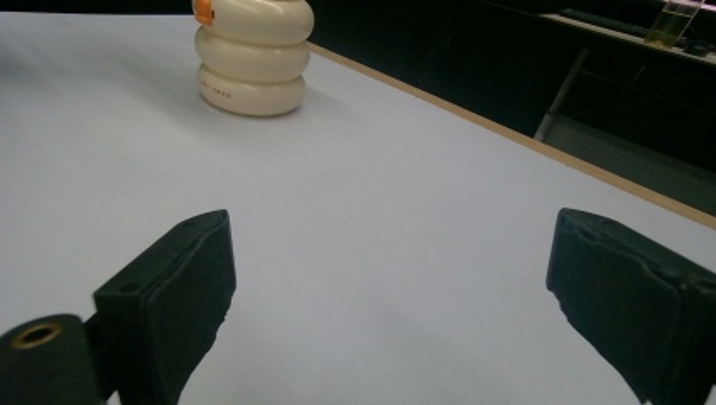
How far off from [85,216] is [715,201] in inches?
74.00

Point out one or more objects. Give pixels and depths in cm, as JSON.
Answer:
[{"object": "pot", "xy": [250, 54], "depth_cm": 30.3}]

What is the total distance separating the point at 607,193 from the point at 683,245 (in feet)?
0.251

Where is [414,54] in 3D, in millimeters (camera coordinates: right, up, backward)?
(243, 627, -1557)

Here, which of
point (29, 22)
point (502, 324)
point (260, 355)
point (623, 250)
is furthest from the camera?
point (29, 22)

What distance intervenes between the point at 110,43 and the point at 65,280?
1.209 ft

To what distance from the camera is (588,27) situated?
1.087 m

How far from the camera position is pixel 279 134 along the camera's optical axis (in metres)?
0.327

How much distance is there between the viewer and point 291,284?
19.3 centimetres

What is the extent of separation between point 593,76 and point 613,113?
170 millimetres

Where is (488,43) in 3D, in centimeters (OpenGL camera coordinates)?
(54.3, 65.8, -150.8)

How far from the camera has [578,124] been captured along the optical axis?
4.955 feet

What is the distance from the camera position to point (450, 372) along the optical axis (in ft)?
0.558

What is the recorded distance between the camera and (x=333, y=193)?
0.269 m

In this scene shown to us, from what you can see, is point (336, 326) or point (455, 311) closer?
point (336, 326)

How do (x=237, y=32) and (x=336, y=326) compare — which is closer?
(x=336, y=326)

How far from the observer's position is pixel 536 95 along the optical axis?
60.31 inches

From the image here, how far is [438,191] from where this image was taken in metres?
0.300
